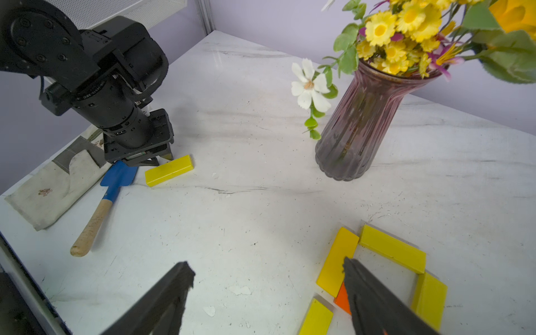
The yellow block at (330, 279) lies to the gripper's right.
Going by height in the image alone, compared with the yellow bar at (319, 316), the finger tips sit higher.
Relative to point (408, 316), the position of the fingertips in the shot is higher.
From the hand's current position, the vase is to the right.
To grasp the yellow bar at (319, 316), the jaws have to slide right.
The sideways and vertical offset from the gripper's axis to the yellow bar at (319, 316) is 0.073 m to the right and 0.200 m down.
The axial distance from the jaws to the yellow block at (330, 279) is 0.112 m.
